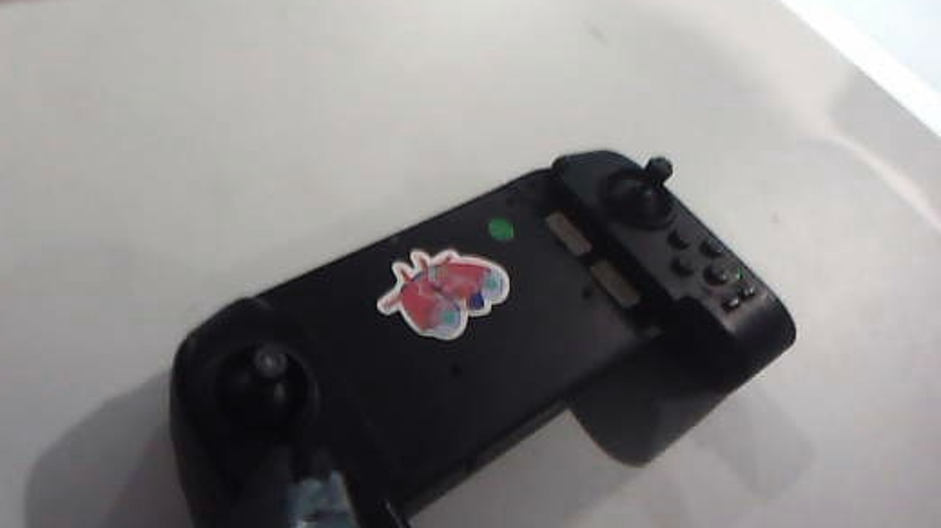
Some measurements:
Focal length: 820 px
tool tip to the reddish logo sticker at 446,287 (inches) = 7.9
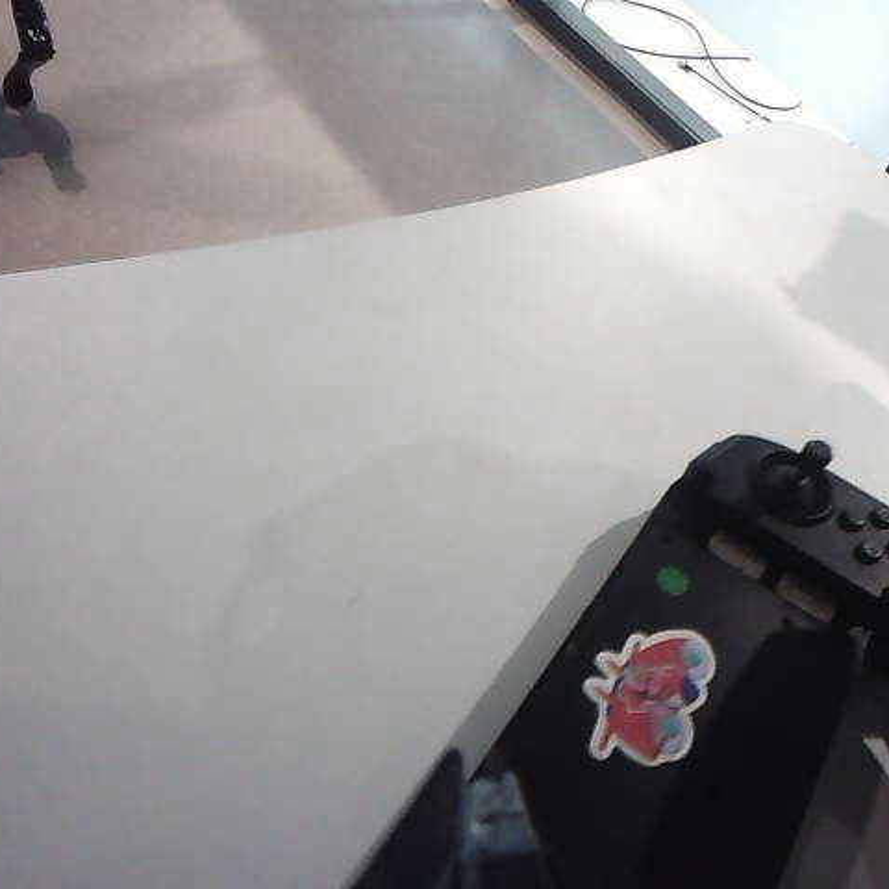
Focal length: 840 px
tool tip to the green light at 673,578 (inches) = 7.4
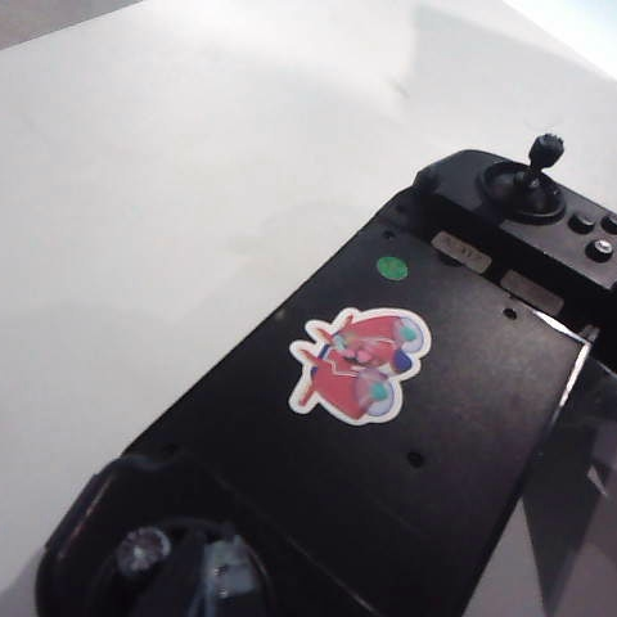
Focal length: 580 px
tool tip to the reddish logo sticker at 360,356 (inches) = 3.3
